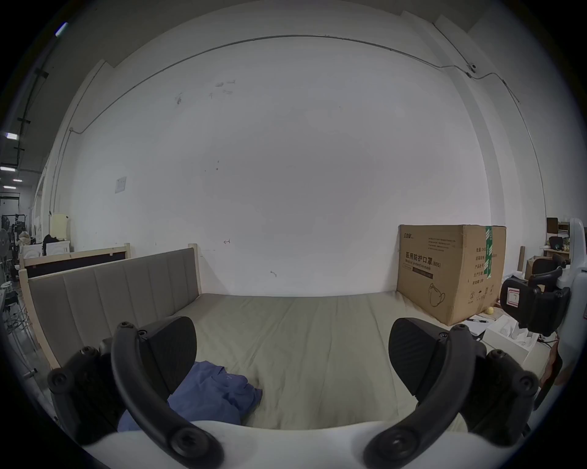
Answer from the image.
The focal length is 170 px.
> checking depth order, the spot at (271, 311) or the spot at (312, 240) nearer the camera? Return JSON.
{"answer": "spot at (271, 311)"}
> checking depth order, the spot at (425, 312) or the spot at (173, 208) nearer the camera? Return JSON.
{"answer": "spot at (425, 312)"}
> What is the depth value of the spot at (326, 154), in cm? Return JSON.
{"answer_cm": 112.3}
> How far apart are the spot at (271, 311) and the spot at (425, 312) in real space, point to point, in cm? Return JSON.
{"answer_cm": 88.8}
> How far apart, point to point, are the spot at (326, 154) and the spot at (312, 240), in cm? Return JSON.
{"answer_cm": 61.6}
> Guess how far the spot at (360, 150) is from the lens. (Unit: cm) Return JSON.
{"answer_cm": 111.1}
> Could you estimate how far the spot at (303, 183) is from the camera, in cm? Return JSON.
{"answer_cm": 113.9}
